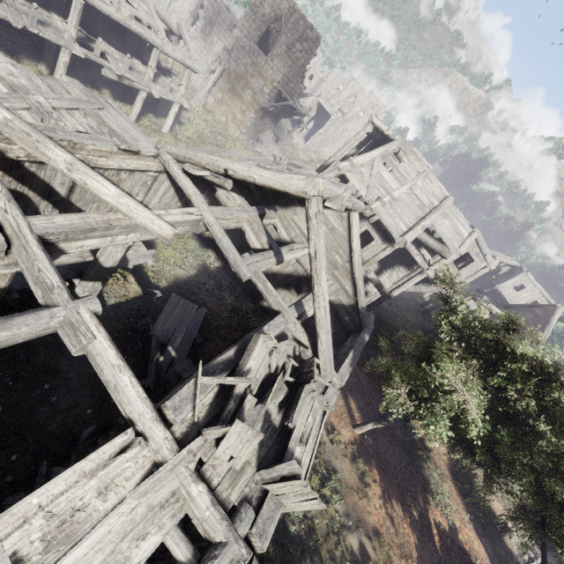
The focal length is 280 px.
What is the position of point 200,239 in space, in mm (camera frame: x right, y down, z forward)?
(-4537, -2379, 15695)

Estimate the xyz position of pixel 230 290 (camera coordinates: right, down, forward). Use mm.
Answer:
(-2658, 432, 14539)

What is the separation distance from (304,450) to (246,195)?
35.7 feet

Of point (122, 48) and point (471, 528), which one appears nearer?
point (471, 528)

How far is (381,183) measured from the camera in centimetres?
1462

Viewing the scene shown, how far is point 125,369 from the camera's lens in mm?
4578

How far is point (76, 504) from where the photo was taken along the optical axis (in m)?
3.52

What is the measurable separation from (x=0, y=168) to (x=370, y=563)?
13710mm

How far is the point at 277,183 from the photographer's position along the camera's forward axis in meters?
7.35

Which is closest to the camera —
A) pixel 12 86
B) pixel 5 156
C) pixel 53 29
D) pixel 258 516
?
pixel 258 516

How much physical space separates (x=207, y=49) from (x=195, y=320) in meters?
30.5

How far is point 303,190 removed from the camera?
279 inches

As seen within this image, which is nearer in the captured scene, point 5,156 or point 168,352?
point 5,156

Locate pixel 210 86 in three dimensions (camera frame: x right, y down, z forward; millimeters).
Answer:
(-6682, -18159, 26234)

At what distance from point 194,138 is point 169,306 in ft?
57.8

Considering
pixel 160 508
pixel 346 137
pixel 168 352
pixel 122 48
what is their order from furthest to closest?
pixel 346 137 > pixel 122 48 > pixel 168 352 > pixel 160 508

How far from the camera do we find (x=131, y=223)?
642 cm

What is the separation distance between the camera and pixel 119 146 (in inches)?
288

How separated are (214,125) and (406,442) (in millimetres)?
29328

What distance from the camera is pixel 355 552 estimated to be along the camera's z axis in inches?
321

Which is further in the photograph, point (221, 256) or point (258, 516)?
point (221, 256)

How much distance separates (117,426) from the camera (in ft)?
24.1

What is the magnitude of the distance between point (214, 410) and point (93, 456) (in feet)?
6.63
